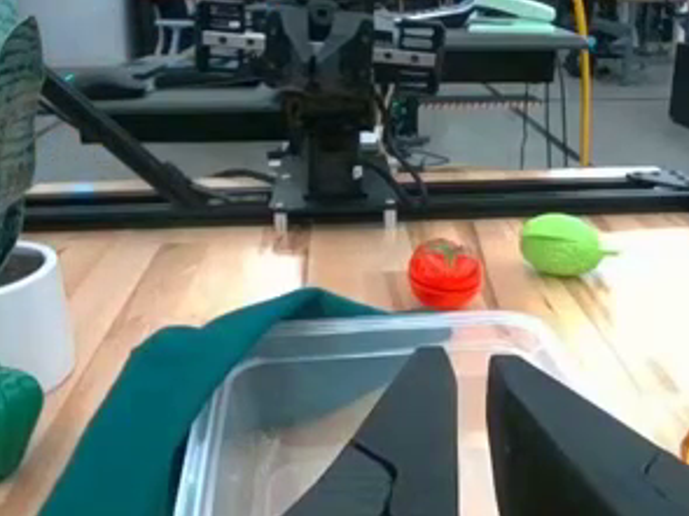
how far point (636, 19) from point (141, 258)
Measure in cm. 507.2 centimeters
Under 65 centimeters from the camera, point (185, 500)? Yes
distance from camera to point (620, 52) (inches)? 196.8 inches
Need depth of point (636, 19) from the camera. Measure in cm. 498.8 centimeters
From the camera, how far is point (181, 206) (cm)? 77.9 centimeters
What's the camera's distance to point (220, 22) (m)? 0.577 meters
